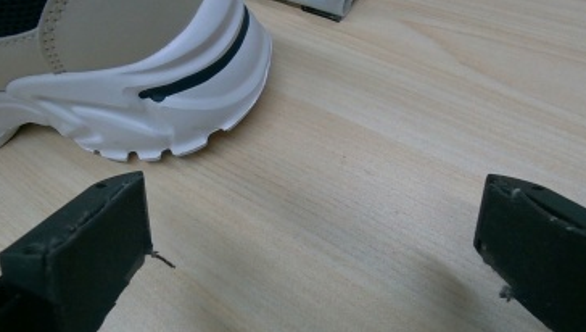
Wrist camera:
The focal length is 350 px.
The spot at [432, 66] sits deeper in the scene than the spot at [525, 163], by 2.9 centimetres.
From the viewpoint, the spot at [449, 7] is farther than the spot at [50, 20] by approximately 8.5 centimetres.
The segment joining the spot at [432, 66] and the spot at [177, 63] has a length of 10.8 centimetres.
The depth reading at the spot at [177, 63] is 11.0 centimetres.
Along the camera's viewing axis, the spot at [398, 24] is 17.2 centimetres out.
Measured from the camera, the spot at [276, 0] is 19.0 centimetres away.
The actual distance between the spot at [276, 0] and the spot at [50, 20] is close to 12.3 centimetres.
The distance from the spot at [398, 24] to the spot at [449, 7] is 3.0 centimetres.
